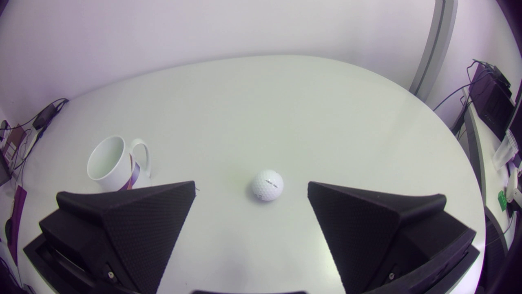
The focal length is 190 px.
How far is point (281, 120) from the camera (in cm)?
36.5
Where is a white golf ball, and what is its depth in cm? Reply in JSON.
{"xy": [267, 183], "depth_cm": 23.9}
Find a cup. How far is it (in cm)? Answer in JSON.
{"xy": [115, 170], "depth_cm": 19.2}
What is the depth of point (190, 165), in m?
0.31
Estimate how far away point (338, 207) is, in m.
0.08
